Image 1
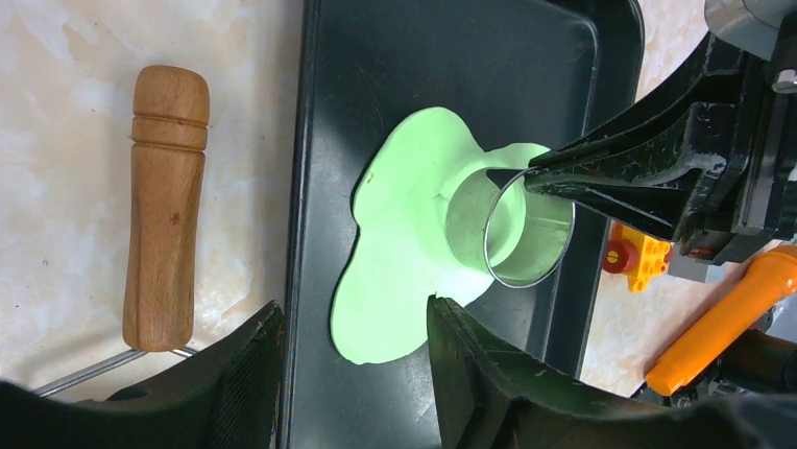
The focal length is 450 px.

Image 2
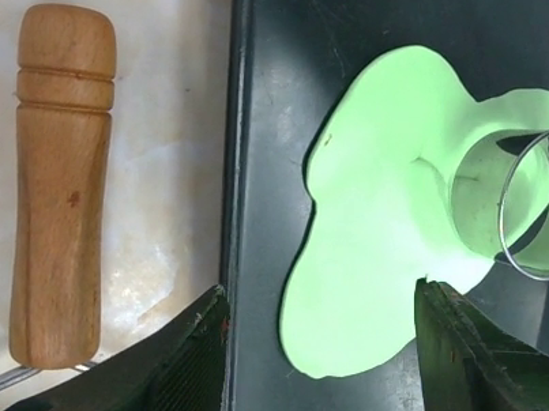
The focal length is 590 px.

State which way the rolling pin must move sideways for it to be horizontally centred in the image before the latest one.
right
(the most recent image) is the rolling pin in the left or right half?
left
